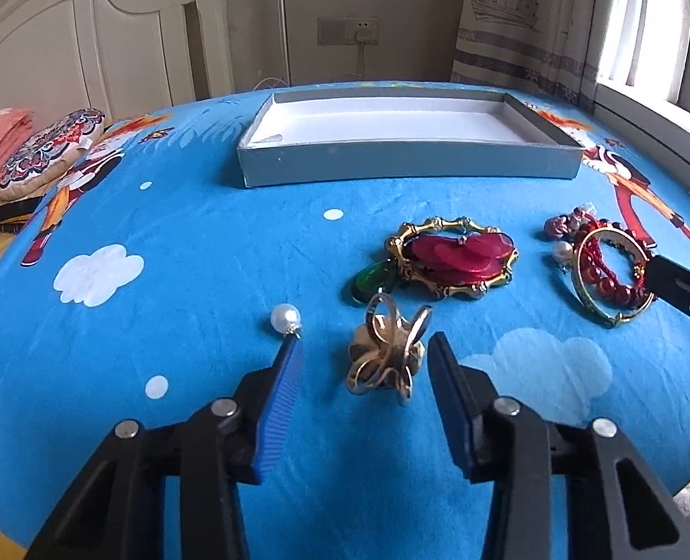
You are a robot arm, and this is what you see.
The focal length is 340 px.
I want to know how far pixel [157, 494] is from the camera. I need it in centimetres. 6.1 centimetres.
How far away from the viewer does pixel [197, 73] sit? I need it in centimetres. 80.7 centimetres.
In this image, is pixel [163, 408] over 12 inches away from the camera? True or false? False.
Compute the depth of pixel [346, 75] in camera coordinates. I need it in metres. 0.888 metres.
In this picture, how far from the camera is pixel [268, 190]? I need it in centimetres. 24.6 centimetres.
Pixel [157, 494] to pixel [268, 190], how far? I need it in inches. 8.7 inches.
